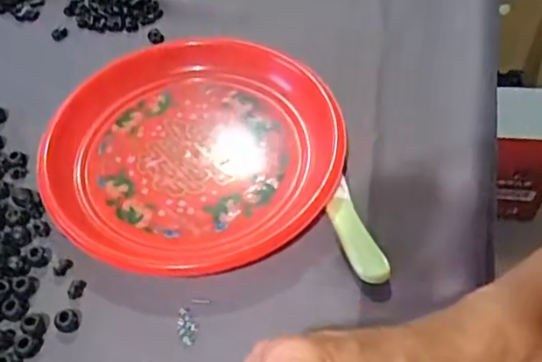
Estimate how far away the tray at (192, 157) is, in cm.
47.0
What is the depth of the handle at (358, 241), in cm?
41.6
